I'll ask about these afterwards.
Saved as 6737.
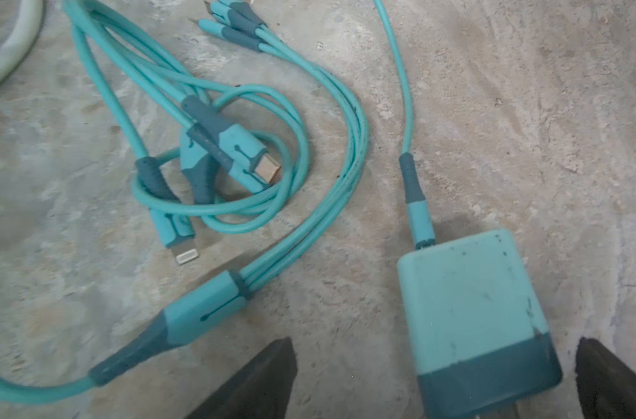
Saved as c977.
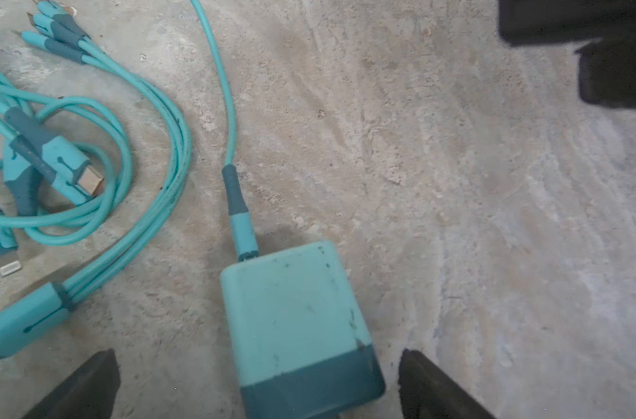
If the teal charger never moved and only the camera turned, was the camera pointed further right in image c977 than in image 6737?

yes

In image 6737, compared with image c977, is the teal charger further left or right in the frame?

right

